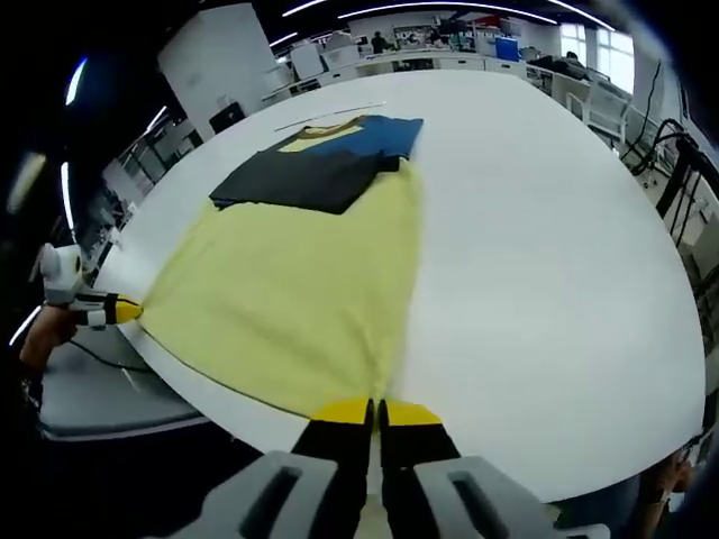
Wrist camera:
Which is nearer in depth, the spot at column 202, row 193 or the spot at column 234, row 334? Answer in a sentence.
I'd say the spot at column 234, row 334.
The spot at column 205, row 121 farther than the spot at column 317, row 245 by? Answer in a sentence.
The spot at column 205, row 121 is 67.8 inches farther back.
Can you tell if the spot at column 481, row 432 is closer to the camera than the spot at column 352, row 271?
yes
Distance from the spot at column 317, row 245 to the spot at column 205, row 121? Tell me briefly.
Straight line: 135.2 inches.
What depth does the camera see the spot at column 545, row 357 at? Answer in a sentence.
It's 4.2 inches away.
